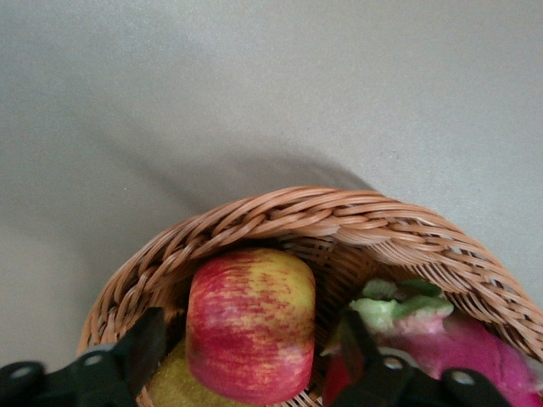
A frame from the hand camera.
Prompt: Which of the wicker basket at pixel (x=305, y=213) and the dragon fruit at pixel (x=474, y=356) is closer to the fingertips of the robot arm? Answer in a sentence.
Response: Looking at the wicker basket at pixel (x=305, y=213) and the dragon fruit at pixel (x=474, y=356), the one closer to the robot's fingers is the wicker basket.

